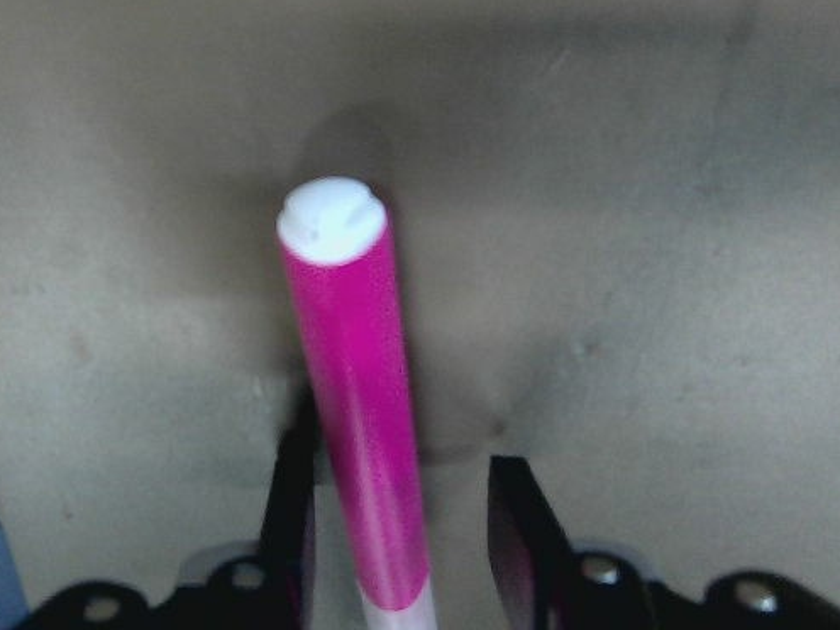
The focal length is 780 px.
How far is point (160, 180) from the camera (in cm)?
11.2
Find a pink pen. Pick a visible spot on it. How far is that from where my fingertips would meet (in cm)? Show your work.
Where the fingertips would meet: at (402, 513), depth ~ 16.0 cm
Pink pen: at (334, 232), depth ~ 10.5 cm
Ahead = object depth - fingertip depth = 10.5 - 16.0 = -5.5 cm
Right of the fingertips ~ -1.3 cm
Down from the fingertips ~ -5.8 cm
Distance = sqrt(ahead**2 + right**2 + down**2) = sqrt((-5.5)**2 + (-1.3)**2 + (-5.8)**2) = 8.1 cm
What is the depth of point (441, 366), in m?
0.139
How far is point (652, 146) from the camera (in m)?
0.116
